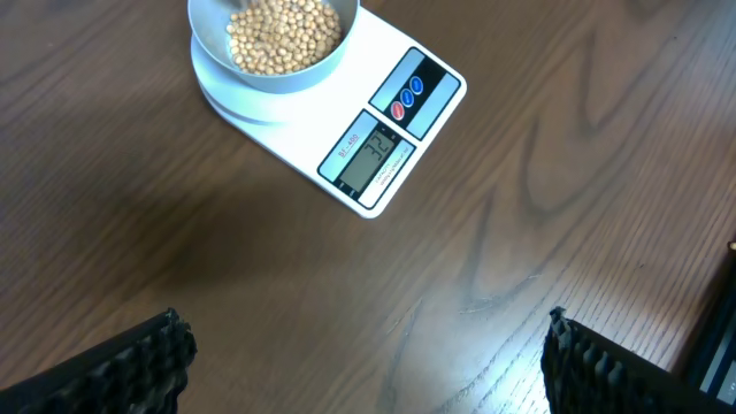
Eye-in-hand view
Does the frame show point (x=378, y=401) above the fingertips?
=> No
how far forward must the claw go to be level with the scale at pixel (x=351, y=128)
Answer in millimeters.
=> Approx. 233 millimetres
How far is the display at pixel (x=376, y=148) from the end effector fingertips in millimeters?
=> Approx. 228 millimetres
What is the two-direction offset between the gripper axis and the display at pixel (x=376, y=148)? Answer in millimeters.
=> Right by 5 millimetres; down by 20 millimetres
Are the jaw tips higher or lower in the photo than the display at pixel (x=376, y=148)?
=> Lower
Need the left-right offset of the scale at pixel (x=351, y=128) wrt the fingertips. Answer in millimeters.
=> Left by 16 millimetres
